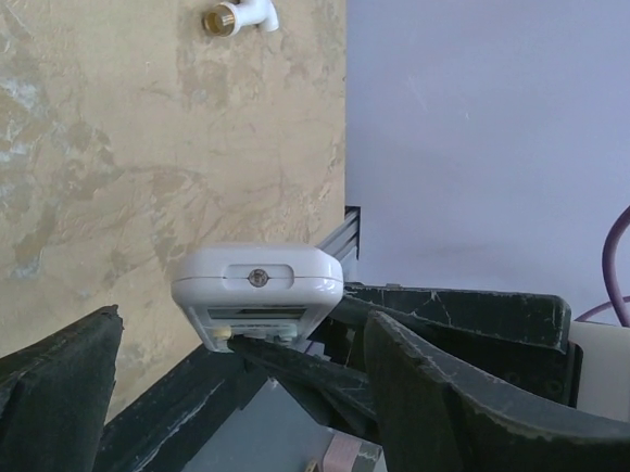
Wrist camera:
Query: Could you estimate how far the point at (432, 437) is from the camera, in inches? Answer in JSON.
Result: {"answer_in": 3.6}
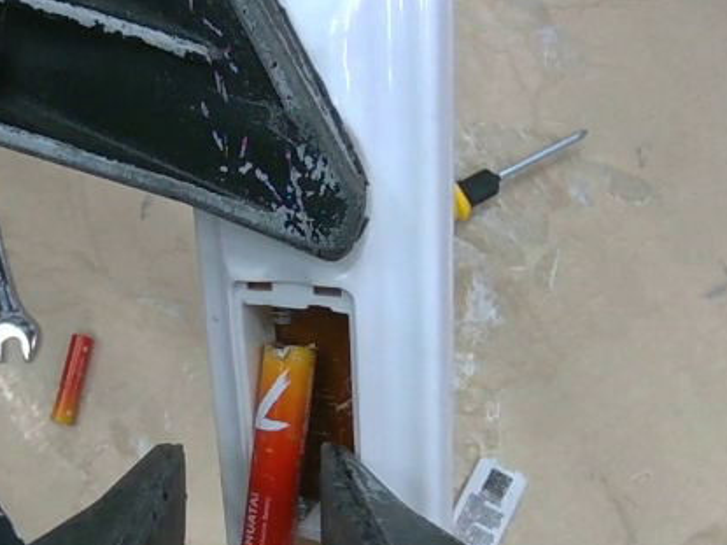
Query: Could you estimate how far the point at (300, 340) is from the camera, in inches? Answer in JSON.
Result: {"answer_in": 5.7}
